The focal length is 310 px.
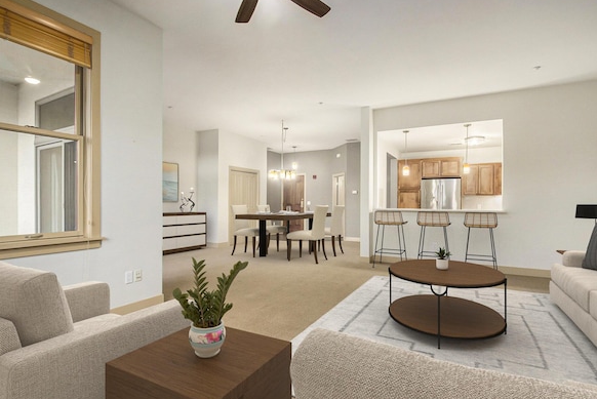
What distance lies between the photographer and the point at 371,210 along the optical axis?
5.61 m

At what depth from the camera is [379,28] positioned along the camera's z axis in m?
3.12

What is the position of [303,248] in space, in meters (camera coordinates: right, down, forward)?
(0.11, 1.15, 7.20)

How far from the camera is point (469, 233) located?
492 cm

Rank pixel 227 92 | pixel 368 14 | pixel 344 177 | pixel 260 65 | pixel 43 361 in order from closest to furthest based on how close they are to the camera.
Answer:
pixel 43 361 < pixel 368 14 < pixel 260 65 < pixel 227 92 < pixel 344 177

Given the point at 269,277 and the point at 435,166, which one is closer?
the point at 269,277

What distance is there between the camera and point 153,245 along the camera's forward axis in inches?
123

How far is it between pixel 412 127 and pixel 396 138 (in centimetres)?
119

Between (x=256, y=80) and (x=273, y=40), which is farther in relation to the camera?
(x=256, y=80)

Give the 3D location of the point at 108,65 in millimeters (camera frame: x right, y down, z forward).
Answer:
(-1663, -1174, 2769)

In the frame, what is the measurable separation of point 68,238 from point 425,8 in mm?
3595

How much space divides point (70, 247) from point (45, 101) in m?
1.18

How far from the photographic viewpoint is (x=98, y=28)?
2.71m

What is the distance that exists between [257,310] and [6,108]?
2.55 m

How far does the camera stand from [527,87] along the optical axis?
15.0ft

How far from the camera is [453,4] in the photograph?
2.73m

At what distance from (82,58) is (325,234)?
4.70 metres

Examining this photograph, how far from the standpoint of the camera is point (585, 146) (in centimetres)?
433

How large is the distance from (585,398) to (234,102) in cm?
560

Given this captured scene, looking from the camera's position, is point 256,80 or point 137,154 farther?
point 256,80

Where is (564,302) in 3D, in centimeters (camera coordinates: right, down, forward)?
(239, 92, 272)

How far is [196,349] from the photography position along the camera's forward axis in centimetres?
104

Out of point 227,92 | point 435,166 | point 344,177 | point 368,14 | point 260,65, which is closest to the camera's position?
point 368,14
